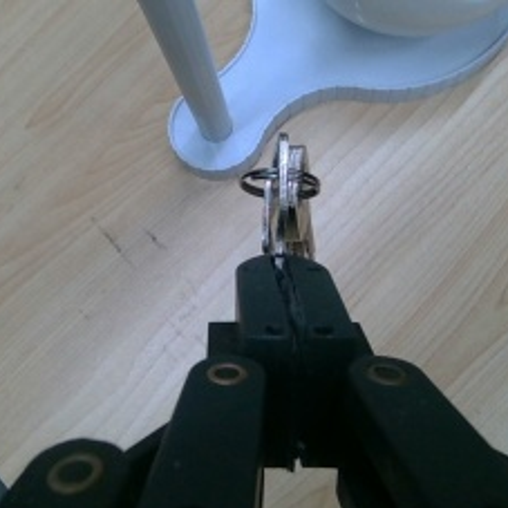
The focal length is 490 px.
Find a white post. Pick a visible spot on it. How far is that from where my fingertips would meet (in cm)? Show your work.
Where the fingertips would meet: at (270, 301), depth: about 11.4 cm
White post: at (198, 79), depth: about 22.5 cm
Forward = object depth - fingertip depth = 22.5 - 11.4 = 11.1 cm
Right of the fingertips: about -2.4 cm
Down from the fingertips: about -9.5 cm
Straight-line distance = sqrt(forward^2 + right^2 + down^2) = sqrt(11.1^2 + (-2.4)^2 + (-9.5)^2) = 14.8 cm
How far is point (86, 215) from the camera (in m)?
0.306
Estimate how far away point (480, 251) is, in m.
0.272
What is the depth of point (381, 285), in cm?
27.7
